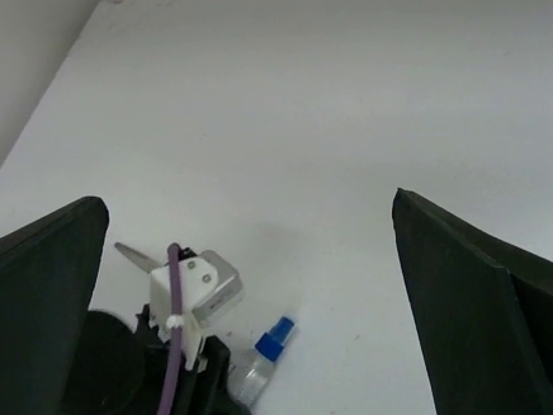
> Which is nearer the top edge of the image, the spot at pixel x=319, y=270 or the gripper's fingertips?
the gripper's fingertips
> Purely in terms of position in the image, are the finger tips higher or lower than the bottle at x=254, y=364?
higher
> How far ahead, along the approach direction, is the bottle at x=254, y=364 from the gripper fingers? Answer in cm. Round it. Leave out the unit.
5
